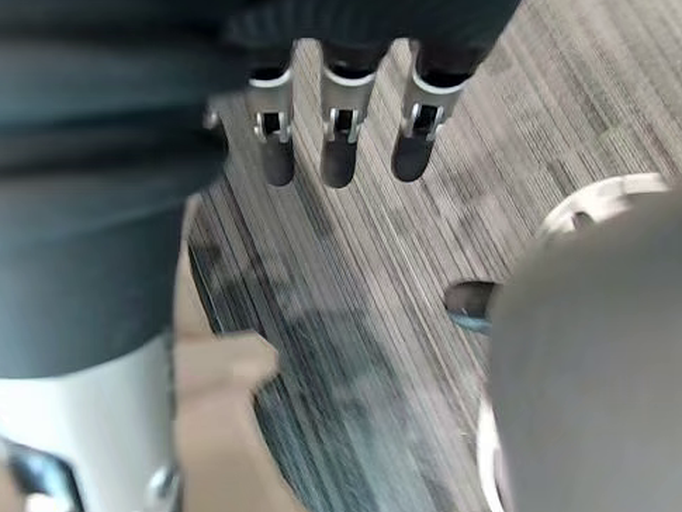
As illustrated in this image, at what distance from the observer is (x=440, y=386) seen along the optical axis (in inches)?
23.29

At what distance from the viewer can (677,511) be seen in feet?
0.309

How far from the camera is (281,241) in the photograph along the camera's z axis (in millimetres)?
675

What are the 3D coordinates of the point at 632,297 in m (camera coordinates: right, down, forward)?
(0.070, 0.010, 0.107)

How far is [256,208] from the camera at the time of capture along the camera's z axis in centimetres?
69.1

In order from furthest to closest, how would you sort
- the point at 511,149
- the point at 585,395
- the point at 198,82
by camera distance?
the point at 511,149
the point at 585,395
the point at 198,82

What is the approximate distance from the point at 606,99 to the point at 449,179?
0.218 meters

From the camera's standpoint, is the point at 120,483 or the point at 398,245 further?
the point at 398,245

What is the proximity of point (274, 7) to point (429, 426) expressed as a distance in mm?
603

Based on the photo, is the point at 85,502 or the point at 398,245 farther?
the point at 398,245

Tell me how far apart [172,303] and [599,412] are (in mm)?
106

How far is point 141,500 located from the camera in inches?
2.80

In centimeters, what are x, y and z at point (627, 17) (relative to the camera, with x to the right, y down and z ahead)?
(37.8, -31.4, 60.2)

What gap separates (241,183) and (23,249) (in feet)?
2.243

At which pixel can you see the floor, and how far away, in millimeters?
(605, 52), 599 millimeters

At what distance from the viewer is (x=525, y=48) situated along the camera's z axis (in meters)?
0.627

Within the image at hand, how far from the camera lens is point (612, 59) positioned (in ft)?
1.956

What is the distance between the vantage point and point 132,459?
6.7 cm
